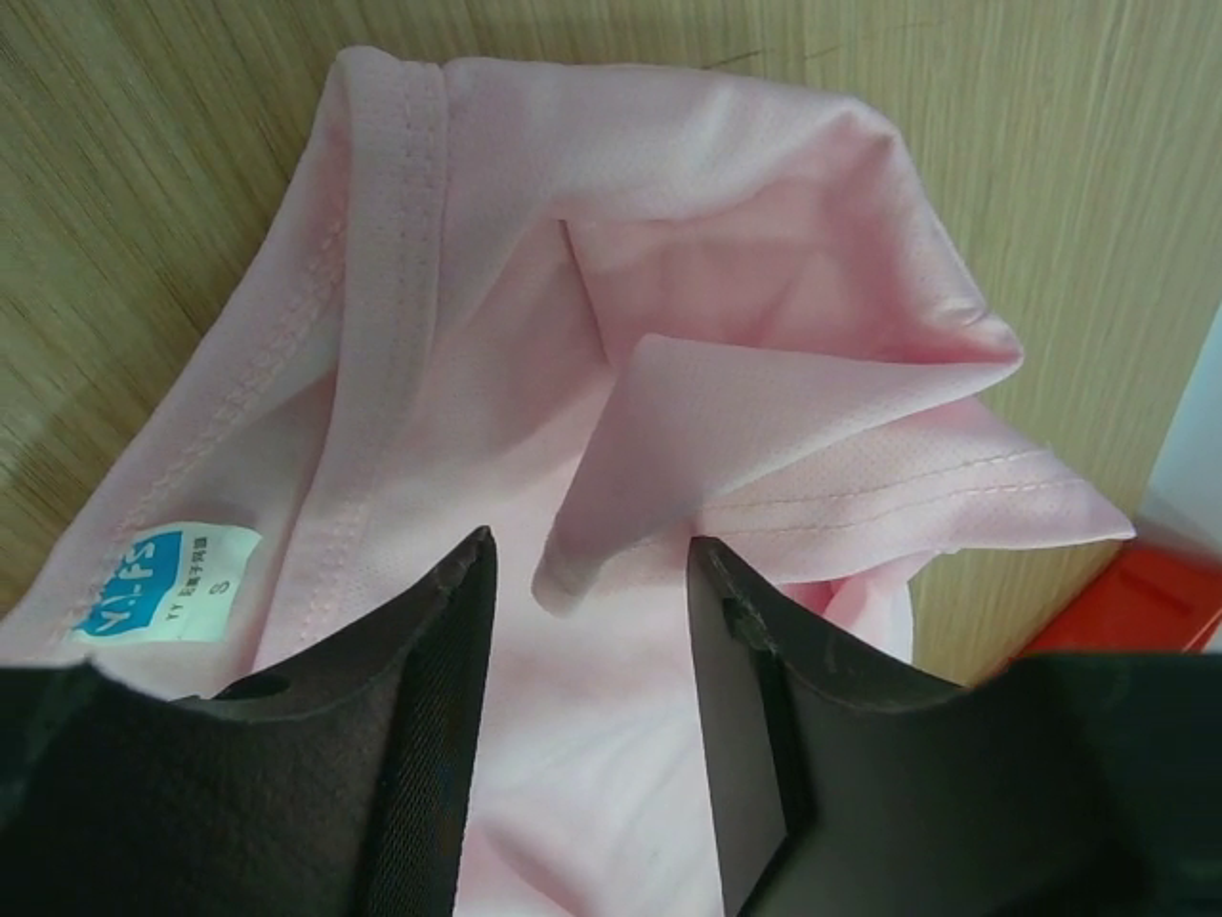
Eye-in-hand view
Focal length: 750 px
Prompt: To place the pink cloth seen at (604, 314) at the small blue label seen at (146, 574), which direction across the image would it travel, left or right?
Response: Left.

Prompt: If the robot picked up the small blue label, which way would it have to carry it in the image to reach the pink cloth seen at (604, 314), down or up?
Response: Up.

